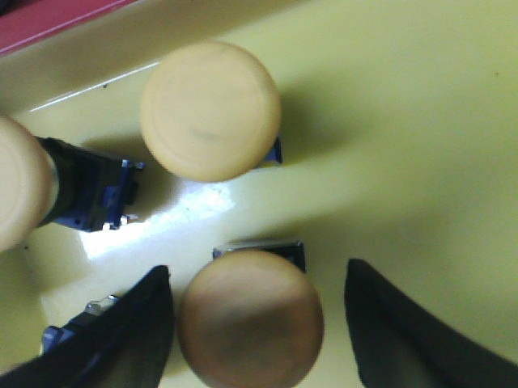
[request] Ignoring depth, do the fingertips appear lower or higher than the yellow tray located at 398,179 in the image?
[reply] In the image, the fingertips appear lower than the yellow tray located at 398,179.
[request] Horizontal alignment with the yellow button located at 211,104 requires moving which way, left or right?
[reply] Left, judging by the image.
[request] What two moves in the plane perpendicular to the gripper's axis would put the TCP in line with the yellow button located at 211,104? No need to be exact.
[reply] It's 2 centimetres to the left and 5 centimetres up in the gripper's frame.
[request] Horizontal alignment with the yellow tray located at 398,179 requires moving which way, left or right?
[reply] Right, judging by the image.
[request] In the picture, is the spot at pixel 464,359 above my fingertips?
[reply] No.
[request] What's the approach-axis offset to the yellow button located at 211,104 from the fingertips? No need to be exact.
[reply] The yellow button located at 211,104: 1 centimetre.
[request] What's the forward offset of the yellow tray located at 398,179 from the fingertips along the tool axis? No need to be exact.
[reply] Still 7 centimetres.
